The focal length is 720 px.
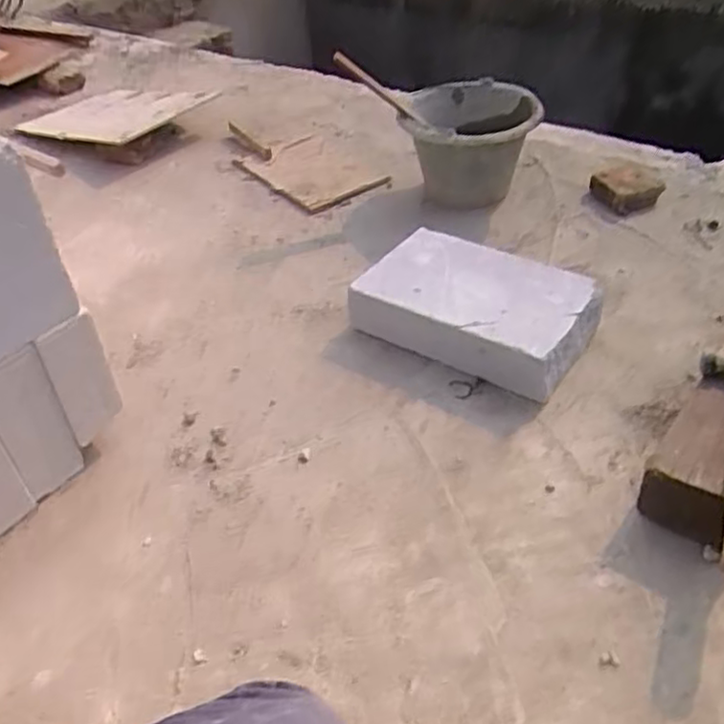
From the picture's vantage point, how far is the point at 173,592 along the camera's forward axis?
745 mm

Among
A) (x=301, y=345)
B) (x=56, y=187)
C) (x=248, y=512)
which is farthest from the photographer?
(x=56, y=187)

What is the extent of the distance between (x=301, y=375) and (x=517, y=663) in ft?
1.599

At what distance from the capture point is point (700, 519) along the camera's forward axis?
2.436ft

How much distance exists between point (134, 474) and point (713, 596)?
2.167 ft

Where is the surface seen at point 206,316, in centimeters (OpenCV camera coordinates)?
(-24.3, -7.1, 111.5)

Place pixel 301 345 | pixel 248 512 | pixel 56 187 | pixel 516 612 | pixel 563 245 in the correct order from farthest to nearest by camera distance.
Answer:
1. pixel 56 187
2. pixel 563 245
3. pixel 301 345
4. pixel 248 512
5. pixel 516 612

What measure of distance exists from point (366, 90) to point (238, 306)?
28.36 inches

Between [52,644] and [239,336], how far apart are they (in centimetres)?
50.6

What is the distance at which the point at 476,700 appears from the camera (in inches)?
25.78

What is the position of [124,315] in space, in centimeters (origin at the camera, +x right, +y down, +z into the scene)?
(-37.7, -7.4, 113.3)

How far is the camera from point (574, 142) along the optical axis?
1.479 m

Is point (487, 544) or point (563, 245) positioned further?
point (563, 245)

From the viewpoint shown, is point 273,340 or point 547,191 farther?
point 547,191

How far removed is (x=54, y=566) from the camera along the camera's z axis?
0.794 m

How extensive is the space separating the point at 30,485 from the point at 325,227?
2.178 feet

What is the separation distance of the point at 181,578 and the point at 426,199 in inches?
33.31

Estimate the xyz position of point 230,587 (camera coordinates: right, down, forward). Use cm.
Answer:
(-13.8, 23.7, 75.1)

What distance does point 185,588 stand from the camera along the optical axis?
74.8 cm

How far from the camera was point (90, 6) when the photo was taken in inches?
92.05

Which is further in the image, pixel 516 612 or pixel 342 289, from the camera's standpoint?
pixel 342 289

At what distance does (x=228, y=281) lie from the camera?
1.164 metres

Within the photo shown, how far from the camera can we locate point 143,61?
1.906m
